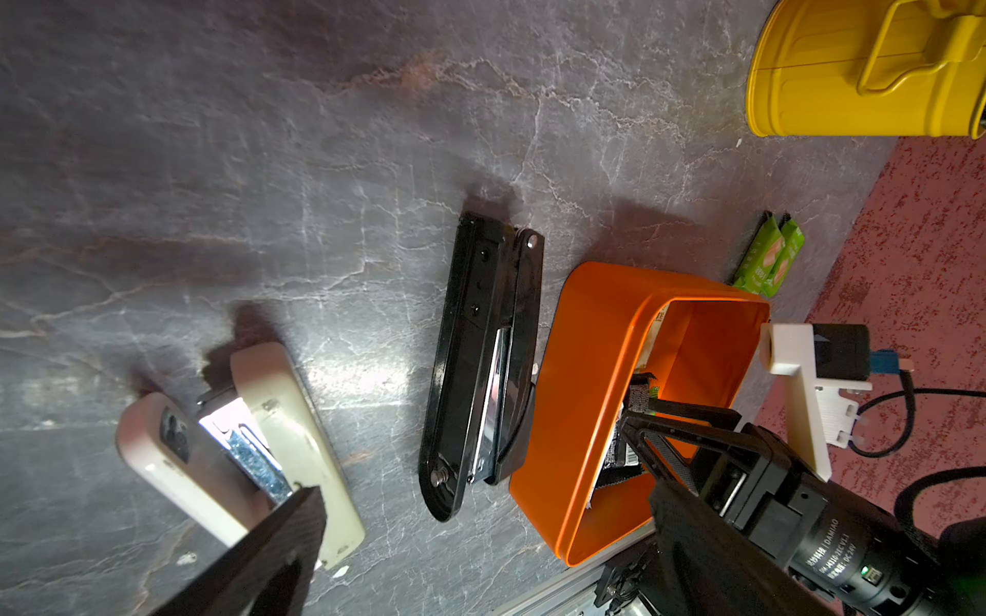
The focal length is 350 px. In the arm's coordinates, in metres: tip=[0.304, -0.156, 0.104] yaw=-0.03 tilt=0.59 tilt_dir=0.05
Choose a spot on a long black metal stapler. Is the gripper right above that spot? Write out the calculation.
Long black metal stapler: pixel (480, 401)
Going straight down, the gripper lands at: (382, 348)
Gap right in the picture ~ 0.034 m
Gap up in the picture ~ -0.023 m
Picture right, in the arm's axes = (cos(yaw), sin(yaw)) = (cos(-0.03), sin(-0.03)) = (1.000, -0.030)
Picture up, in the arm's axes = (-sin(yaw), cos(yaw)) = (0.030, 1.000)
Move = gap right * picture right + gap up * picture up = 0.034 * (1.000, -0.030) + (-0.023) * (0.030, 1.000) = (0.033, -0.024) m
Target = tip + move = (0.304, -0.156) + (0.033, -0.024) = (0.337, -0.180) m
Length of the move = sqrt(0.033**2 + (-0.024)**2) = 0.041 m
Lined up (within 0.02 m)? 0.041 >= 0.02, so no
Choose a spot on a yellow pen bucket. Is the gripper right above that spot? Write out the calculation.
Yellow pen bucket: pixel (860, 67)
Going straight down, the gripper lands at: (382, 348)
Gap right in the picture ~ 0.283 m
Gap up in the picture ~ 0.120 m
Picture right, in the arm's axes = (cos(yaw), sin(yaw)) = (cos(-0.03), sin(-0.03)) = (1.000, -0.030)
Picture up, in the arm's axes = (-sin(yaw), cos(yaw)) = (0.030, 1.000)
Move = gap right * picture right + gap up * picture up = 0.283 * (1.000, -0.030) + 0.120 * (0.030, 1.000) = (0.287, 0.112) m
Target = tip + move = (0.304, -0.156) + (0.287, 0.112) = (0.591, -0.044) m
Length of the move = sqrt(0.287**2 + 0.112**2) = 0.308 m
Lined up (within 0.02 m)? 0.308 >= 0.02, so no
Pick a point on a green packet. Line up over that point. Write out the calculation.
Green packet: pixel (792, 234)
Going straight down, the gripper lands at: (382, 348)
Gap right in the picture ~ 0.441 m
Gap up in the picture ~ -0.005 m, after correcting for the viewing angle (in raw pixels, the point is above the landing spot)
Picture right, in the arm's axes = (cos(yaw), sin(yaw)) = (cos(-0.03), sin(-0.03)) = (1.000, -0.030)
Picture up, in the arm's axes = (-sin(yaw), cos(yaw)) = (0.030, 1.000)
Move = gap right * picture right + gap up * picture up = 0.441 * (1.000, -0.030) + (-0.005) * (0.030, 1.000) = (0.441, -0.018) m
Target = tip + move = (0.304, -0.156) + (0.441, -0.018) = (0.745, -0.174) m
Length of the move = sqrt(0.441**2 + (-0.018)**2) = 0.441 m
Already lined up (within 0.02 m)? 0.441 >= 0.02, so no
